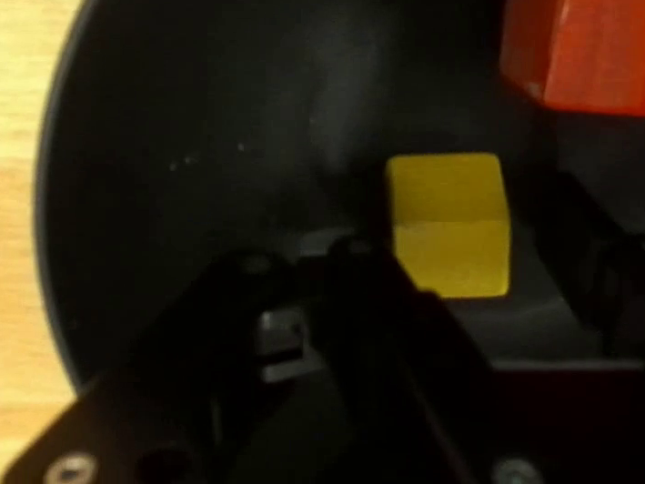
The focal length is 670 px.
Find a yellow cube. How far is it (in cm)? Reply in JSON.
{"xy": [449, 225], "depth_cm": 14.0}
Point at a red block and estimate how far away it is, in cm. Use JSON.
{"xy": [612, 34], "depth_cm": 12.0}
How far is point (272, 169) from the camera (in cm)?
16.0
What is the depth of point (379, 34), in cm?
15.7
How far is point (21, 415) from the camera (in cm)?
19.9
